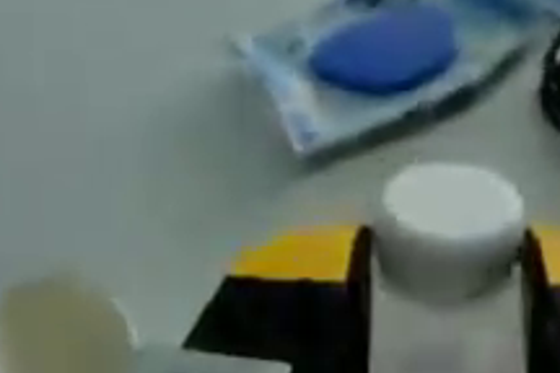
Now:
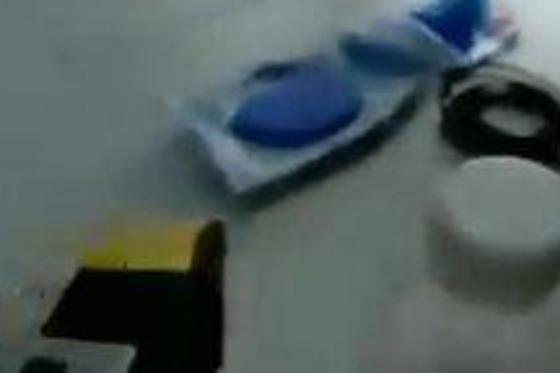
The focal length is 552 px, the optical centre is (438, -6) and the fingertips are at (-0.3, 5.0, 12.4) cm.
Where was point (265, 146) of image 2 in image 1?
[342, 92]
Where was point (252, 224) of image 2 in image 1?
[304, 184]
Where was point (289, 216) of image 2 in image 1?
[346, 178]
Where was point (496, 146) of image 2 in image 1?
out of view
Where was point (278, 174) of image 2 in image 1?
[348, 135]
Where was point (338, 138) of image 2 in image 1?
[423, 95]
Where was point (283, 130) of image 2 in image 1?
[364, 78]
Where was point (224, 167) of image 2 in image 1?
[287, 121]
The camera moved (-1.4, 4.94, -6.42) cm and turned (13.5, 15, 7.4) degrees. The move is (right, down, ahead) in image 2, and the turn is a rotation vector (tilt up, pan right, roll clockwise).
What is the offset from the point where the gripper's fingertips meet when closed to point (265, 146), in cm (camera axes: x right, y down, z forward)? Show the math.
Same point in image 1: (342, 92)
Lens distortion: noticeable, but triangulation still works here
Corrected for the turn = (342, 92) rotated by (-13.5, -15, -7.4) degrees = (193, 275)
Shift in y = 275 − 146 = 129 px
Pixels from centre = 275 − (-6) = 281 px
Depth = (focal length × move down − pixels from centre × move ahead) ÷ shift = (552 × 4.94 − 281 × (-6.42)) ÷ 129 = (2726.88 − (-1804.02)) ÷ 129 = 4530.9 ÷ 129 = 35.1 cm
Right of the camera ≈ -11.7 cm
Down from the camera ≈ 10.3 cm
Offset = (right, down, depth) − fingertips = (-11.7, 10.3, 35.1) − (-0.3, 5.0, 12.4) = (-11.4, 5.3, 22.7) cm
Between the fingers? no
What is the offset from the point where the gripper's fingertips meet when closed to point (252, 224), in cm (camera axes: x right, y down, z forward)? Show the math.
Same point in image 1: (304, 184)
Lens distortion: noticeable, but triangulation still works here
Corrected for the turn = (304, 184) rotated by (-13.5, -15, -7.4) degrees = (149, 410)
Shift in y = 410 − 224 = 186 px
Pixels from centre = 410 − (-6) = 416 px
Depth = (focal length × move down − pixels from centre × move ahead) ÷ shift = (552 × 4.94 − 416 × (-6.42)) ÷ 186 = (2726.88 − (-2670.72)) ÷ 186 = 5397.6 ÷ 186 = 29.0 cm
Right of the camera ≈ -10.9 cm
Down from the camera ≈ 13.5 cm
Offset = (right, down, depth) − fingertips = (-10.9, 13.5, 29.0) − (-0.3, 5.0, 12.4) = (-10.6, 8.5, 16.6) cm
Between the fingers? no
